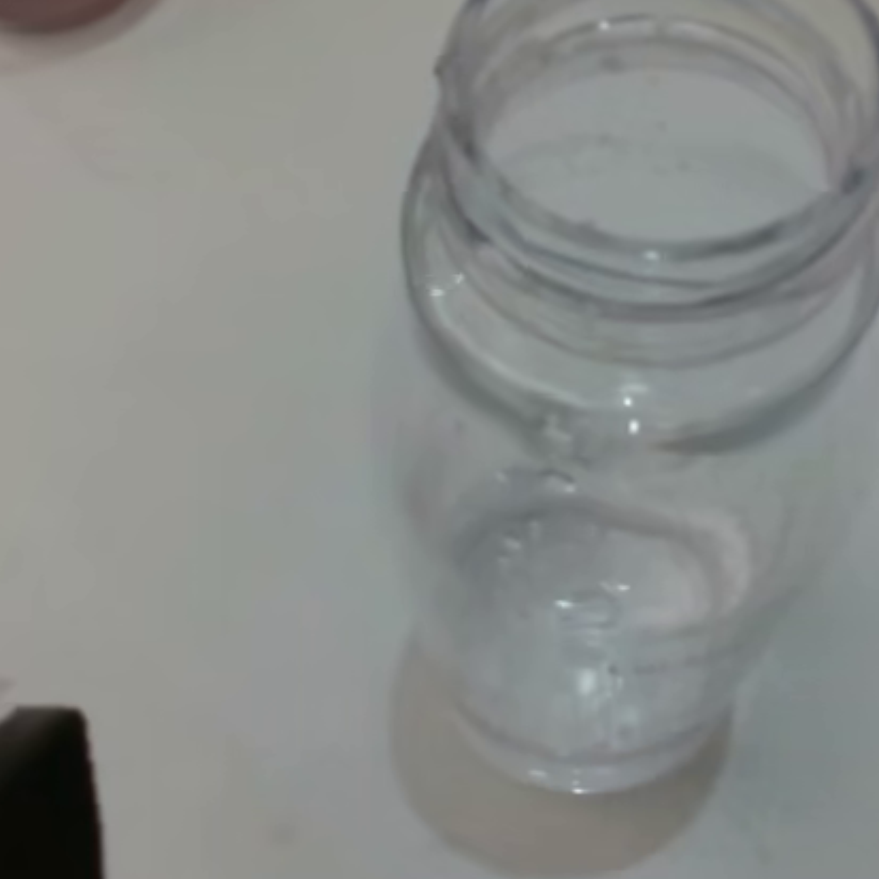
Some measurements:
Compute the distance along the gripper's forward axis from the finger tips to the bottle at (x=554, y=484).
I'd say 14.3cm.

